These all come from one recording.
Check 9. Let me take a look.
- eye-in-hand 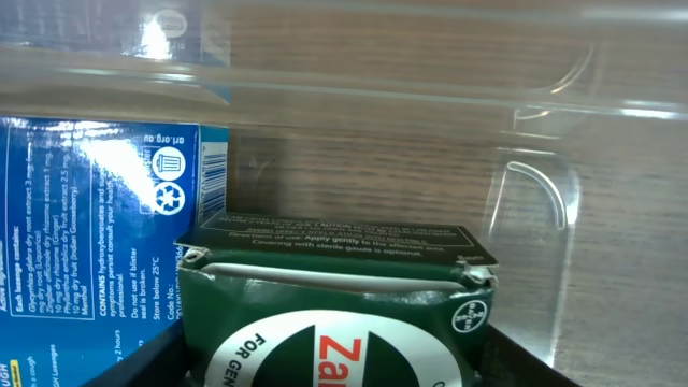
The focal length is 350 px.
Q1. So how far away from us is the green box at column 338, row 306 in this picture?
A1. The camera sees the green box at column 338, row 306 at a depth of 6.7 centimetres.

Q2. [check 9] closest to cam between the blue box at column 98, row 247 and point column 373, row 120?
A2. Depth-wise, of the blue box at column 98, row 247 and point column 373, row 120, the nearer is the blue box at column 98, row 247.

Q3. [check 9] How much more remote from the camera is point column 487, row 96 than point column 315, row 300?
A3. Behind point column 315, row 300, at a greater camera distance, sits point column 487, row 96, by 5.7 centimetres.

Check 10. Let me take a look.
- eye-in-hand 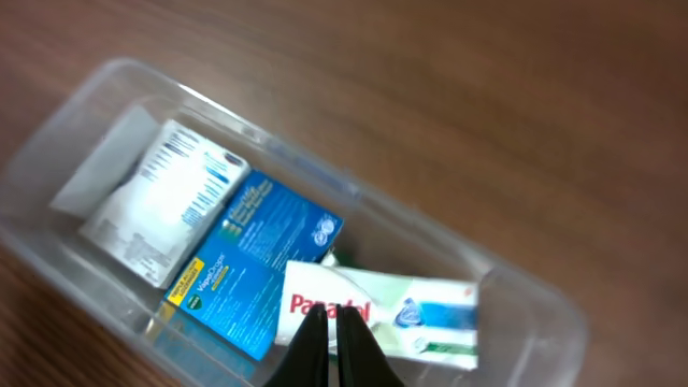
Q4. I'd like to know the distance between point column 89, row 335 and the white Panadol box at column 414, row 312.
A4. The distance from point column 89, row 335 to the white Panadol box at column 414, row 312 is 24.9 centimetres.

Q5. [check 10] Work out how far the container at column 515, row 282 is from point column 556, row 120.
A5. The distance separating the container at column 515, row 282 and point column 556, row 120 is roughly 15.6 centimetres.

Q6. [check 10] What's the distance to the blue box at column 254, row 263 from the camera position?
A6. The picture puts the blue box at column 254, row 263 at a depth of 24.4 centimetres.

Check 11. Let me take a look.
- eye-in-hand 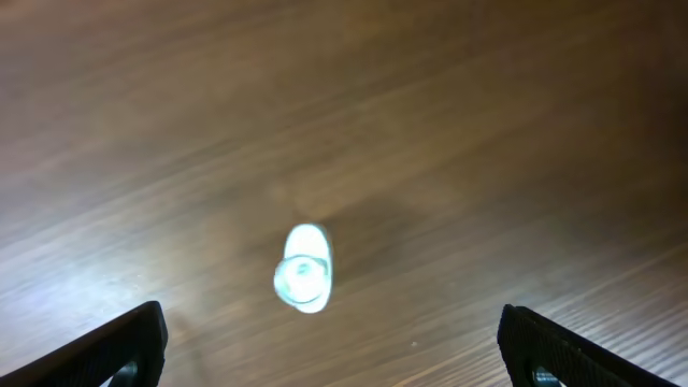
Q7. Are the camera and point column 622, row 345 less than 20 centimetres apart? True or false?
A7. false

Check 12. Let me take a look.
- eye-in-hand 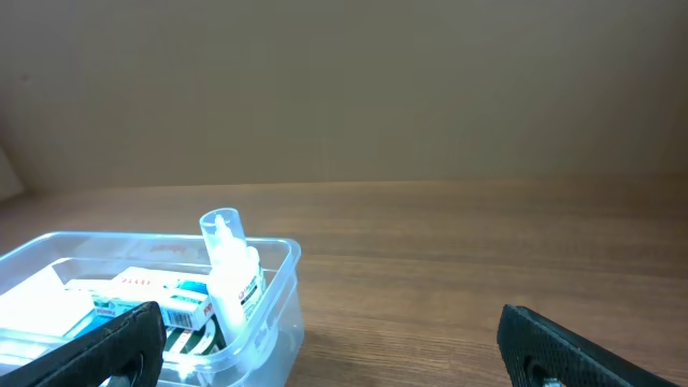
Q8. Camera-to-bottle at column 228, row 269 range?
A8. Relative to the camera, the bottle at column 228, row 269 sits at a depth of 27.1 centimetres.

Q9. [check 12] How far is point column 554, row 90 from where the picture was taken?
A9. The depth of point column 554, row 90 is 50.5 centimetres.

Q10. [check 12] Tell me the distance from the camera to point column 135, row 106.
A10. Relative to the camera, point column 135, row 106 sits at a depth of 68.6 centimetres.

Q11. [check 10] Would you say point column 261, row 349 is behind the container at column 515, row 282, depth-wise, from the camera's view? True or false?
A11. false

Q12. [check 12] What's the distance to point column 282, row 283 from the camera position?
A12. The scene depth at point column 282, row 283 is 26.2 centimetres.

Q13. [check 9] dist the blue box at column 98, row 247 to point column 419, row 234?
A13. The straight-line distance between the blue box at column 98, row 247 and point column 419, row 234 is 8.8 centimetres.

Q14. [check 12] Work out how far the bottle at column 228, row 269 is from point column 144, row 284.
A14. From the bottle at column 228, row 269 to point column 144, row 284 it is 13.1 centimetres.

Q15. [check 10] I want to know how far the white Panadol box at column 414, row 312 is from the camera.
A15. The white Panadol box at column 414, row 312 is at a depth of 20.9 centimetres.

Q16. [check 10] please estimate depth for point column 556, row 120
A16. Seen from the camera, point column 556, row 120 lies at a depth of 31.8 centimetres.

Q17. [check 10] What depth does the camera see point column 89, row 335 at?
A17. Point column 89, row 335 is at a depth of 26.8 centimetres.

